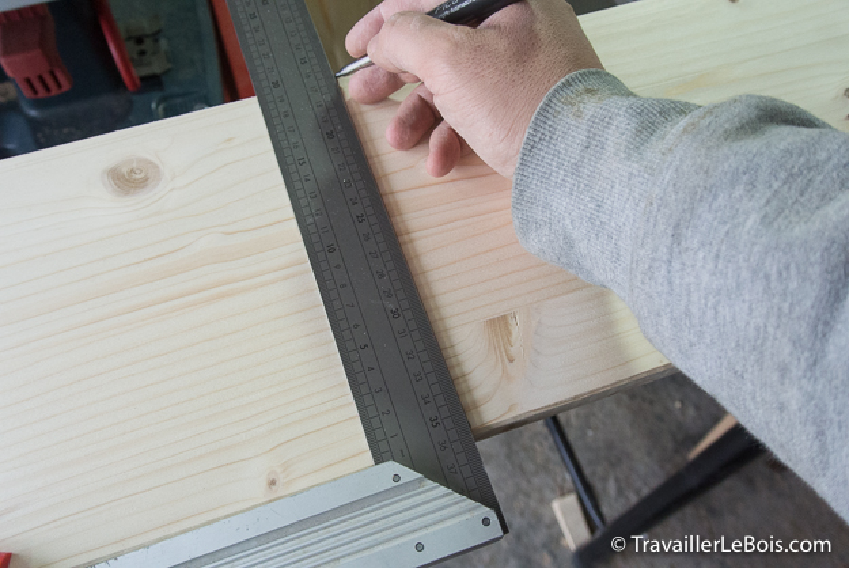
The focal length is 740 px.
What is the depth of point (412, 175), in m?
0.459
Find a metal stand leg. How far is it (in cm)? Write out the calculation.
Position in the image: (576, 476)
Edges: (550, 416), (601, 529)
Size in pixels = sqrt((601 - 550)^2 + (529 - 416)^2) = 124 px
Physical size ≈ 14.0 cm
Depth = focal length * physical size / size in pixels = 740 * 14.0 / 124 = 83.5 cm
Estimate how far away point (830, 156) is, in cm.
31.8
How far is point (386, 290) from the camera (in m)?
0.423
